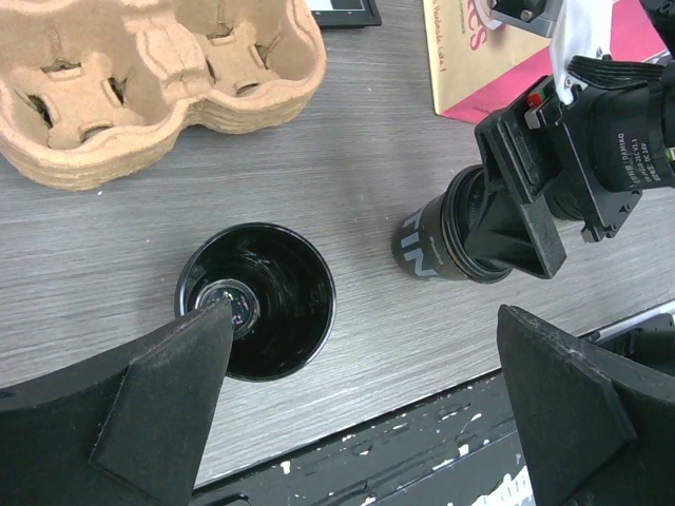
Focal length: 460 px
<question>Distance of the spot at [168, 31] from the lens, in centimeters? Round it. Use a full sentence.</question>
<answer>Relative to the camera, the spot at [168, 31] sits at a depth of 29 cm.</answer>
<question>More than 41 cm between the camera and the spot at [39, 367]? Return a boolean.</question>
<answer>False</answer>
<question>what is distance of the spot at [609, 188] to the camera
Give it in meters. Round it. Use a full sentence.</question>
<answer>The spot at [609, 188] has a depth from the camera of 0.24 m.</answer>
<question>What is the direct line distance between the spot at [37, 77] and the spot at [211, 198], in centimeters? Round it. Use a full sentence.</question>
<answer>The distance of the spot at [37, 77] from the spot at [211, 198] is about 13 cm.</answer>
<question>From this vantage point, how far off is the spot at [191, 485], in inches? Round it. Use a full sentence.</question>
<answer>The spot at [191, 485] sits 5 in from the camera.</answer>
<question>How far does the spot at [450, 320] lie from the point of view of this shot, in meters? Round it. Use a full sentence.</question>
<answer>The spot at [450, 320] is at a depth of 0.45 m.</answer>
